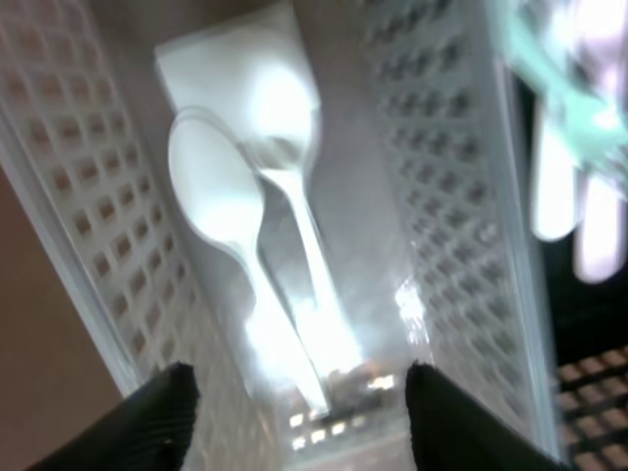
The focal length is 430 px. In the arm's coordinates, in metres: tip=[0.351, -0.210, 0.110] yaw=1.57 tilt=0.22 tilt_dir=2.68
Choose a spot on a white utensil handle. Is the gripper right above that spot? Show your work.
White utensil handle: at (271, 325)
Where the gripper would land: (270, 244)
Error right in the picture ≈ 0.001 m
Error up in the picture ≈ -0.043 m
Picture right, in the arm's axes = (cos(yaw), sin(yaw)) = (cos(1.57), sin(1.57)) = (0.001, 1.000)
Picture up, in the arm's axes = (-sin(yaw), cos(yaw)) = (-1.000, 0.001)
Move = error right · picture right + error up · picture up = 0.001 · (0.001, 1.000) + (-0.043) · (-1.000, 0.001) = (0.043, 0.001) m
Goal = tip + move = (0.351, -0.210) + (0.043, 0.001) = (0.394, -0.209) m
Length of the move = √(0.043² + 0.001²) = 0.043 m
Lined up (within 0.02 m)? 0.043 ≥ 0.02, so no
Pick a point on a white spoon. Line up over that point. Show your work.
White spoon: at (216, 185)
Where the gripper would land: (270, 244)
Error right in the picture ≈ -0.023 m
Error up in the picture ≈ 0.031 m
Picture right, in the arm's axes = (cos(yaw), sin(yaw)) = (cos(1.57), sin(1.57)) = (0.001, 1.000)
Picture up, in the arm's axes = (-sin(yaw), cos(yaw)) = (-1.000, 0.001)
Move = error right · picture right + error up · picture up = -0.023 · (0.001, 1.000) + 0.031 · (-1.000, 0.001) = (-0.031, -0.023) m
Goal = tip + move = (0.351, -0.210) + (-0.031, -0.023) = (0.320, -0.233) m
Length of the move = √((-0.031)² + (-0.023)²) = 0.039 m
Lined up already (within 0.02 m)? 0.039 ≥ 0.02, so no
